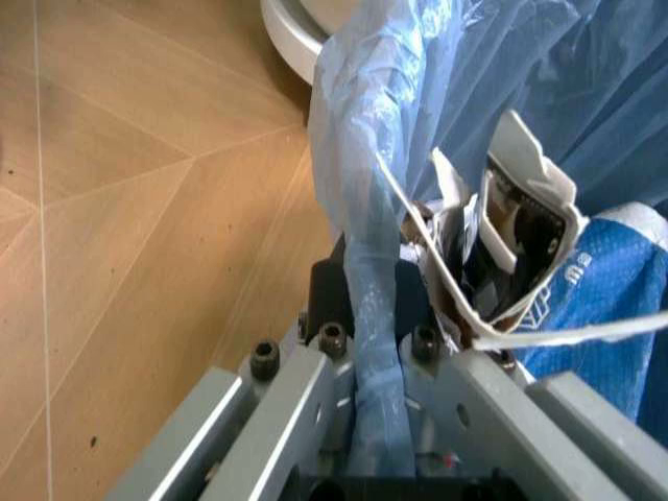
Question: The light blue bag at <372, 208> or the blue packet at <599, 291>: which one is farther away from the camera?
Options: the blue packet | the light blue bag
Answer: the blue packet

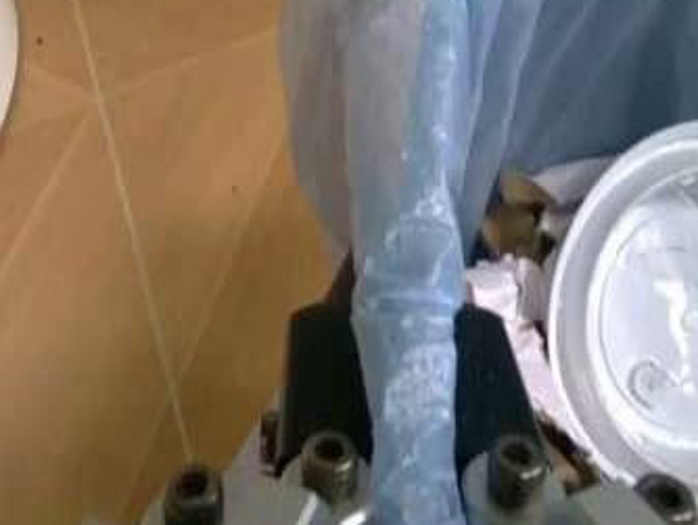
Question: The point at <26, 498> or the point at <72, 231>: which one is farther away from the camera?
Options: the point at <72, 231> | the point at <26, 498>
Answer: the point at <72, 231>

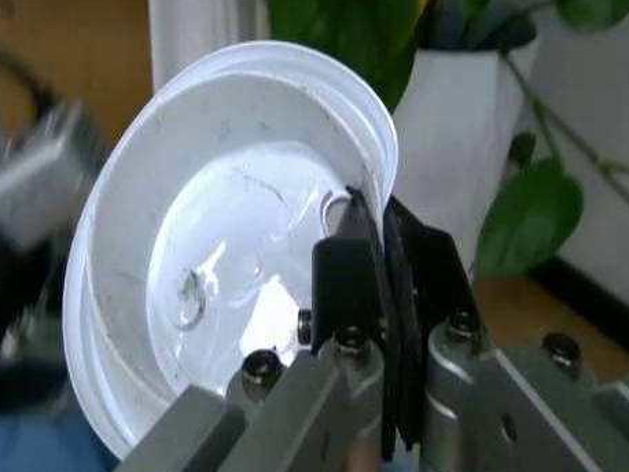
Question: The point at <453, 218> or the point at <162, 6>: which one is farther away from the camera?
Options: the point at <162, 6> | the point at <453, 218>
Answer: the point at <162, 6>

